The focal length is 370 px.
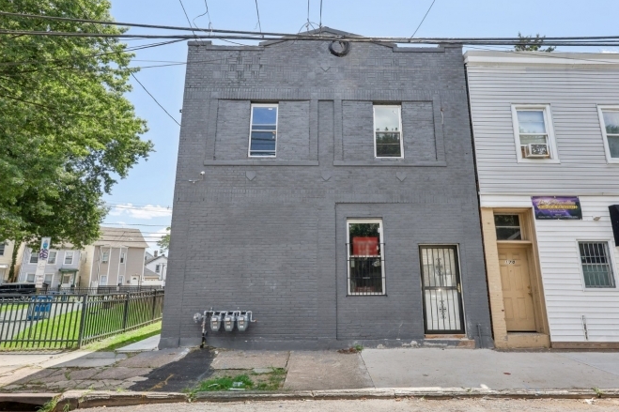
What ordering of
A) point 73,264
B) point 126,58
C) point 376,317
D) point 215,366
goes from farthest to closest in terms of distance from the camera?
1. point 73,264
2. point 126,58
3. point 376,317
4. point 215,366

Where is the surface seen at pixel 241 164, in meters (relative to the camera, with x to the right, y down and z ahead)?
(-1.76, -1.10, 9.84)

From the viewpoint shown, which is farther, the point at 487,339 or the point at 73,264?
the point at 73,264

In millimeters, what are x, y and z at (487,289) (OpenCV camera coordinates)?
(4407, 2055, 9162)

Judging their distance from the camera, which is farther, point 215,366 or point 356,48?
point 356,48

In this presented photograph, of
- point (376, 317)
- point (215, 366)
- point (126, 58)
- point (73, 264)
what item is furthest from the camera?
point (73, 264)

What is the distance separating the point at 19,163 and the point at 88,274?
39100mm

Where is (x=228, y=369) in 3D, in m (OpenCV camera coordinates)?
(-1.54, 3.14, 7.42)

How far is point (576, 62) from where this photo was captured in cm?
1028

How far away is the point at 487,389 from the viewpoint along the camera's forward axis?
6072mm

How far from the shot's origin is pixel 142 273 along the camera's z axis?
49884 millimetres

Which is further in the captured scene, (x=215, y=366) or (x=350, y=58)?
(x=350, y=58)

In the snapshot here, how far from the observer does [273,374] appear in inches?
276

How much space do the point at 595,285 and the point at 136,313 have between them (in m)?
13.4

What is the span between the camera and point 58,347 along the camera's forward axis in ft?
30.6

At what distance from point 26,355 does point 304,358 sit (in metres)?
6.24

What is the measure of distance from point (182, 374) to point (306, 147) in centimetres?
593

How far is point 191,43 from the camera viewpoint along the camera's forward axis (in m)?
10.4

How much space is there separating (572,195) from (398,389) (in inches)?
285

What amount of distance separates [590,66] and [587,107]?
51.5 inches

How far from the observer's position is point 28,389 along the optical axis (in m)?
6.26

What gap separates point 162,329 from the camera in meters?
9.16

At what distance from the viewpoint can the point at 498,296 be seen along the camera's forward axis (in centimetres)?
908
